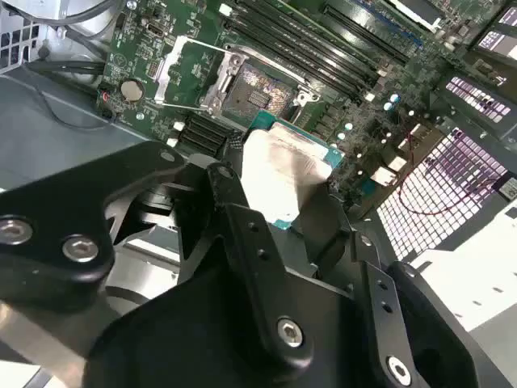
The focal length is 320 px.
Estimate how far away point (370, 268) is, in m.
0.096
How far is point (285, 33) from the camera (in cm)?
27.9
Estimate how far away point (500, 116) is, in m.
0.223
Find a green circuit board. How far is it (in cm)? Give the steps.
Pixel: (388, 56)
Opposite edges: (100, 96), (429, 96)
Apparent size = 429 − 100 = 329 px
Real size ≈ 31.4 cm
Distance = focal length × real size / apparent size = 320 × 31.4 / 329 = 30.5 cm
